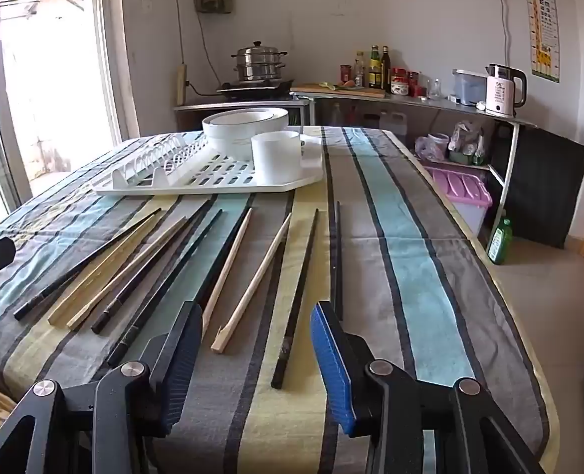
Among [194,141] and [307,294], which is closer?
[307,294]

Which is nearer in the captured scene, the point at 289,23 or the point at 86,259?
the point at 86,259

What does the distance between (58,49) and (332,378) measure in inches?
133.01

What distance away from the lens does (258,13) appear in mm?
1487

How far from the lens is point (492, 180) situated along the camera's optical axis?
4.605 ft

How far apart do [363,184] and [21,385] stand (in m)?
0.463

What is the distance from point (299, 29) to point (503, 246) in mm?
1622

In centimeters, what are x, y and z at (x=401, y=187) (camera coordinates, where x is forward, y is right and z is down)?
(42.1, 15.9, -7.0)

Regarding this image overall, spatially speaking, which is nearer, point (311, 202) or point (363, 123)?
point (311, 202)

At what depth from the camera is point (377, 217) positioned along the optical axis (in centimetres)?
35.1

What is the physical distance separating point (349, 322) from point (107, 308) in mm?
193

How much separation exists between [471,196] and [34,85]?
12.074ft

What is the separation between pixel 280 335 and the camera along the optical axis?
20.9 cm

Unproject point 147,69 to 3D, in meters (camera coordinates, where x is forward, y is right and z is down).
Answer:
(1.206, -0.677, -0.817)

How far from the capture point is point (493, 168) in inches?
55.51

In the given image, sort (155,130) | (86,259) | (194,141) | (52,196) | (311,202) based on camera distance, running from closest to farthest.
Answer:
(86,259)
(311,202)
(52,196)
(194,141)
(155,130)

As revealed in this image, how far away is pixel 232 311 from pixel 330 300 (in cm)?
7.7

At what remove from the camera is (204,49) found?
1562mm

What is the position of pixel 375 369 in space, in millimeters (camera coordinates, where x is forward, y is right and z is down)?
(77, 24, 36)

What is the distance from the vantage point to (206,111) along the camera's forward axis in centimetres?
164.0

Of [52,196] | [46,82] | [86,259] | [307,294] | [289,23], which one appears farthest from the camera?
[46,82]

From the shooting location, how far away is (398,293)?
243 mm

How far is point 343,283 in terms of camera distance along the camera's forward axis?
25.6 centimetres
